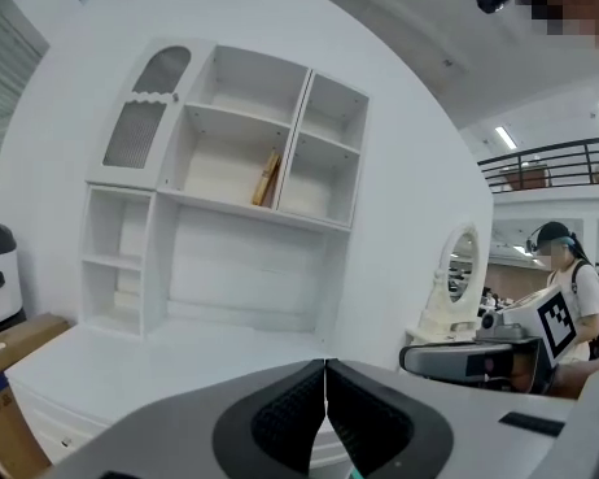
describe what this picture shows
A wide-angle gripper view of a white desk with a mostly empty hutch against a white wall, with an oval mirror and a person in a dark cap off to the right.

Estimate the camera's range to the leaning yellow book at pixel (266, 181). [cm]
Around 74.9 centimeters

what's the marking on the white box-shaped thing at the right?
black and white square fiducial-style marker

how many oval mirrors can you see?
just one

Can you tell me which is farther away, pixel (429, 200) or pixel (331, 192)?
Pixel (429, 200)

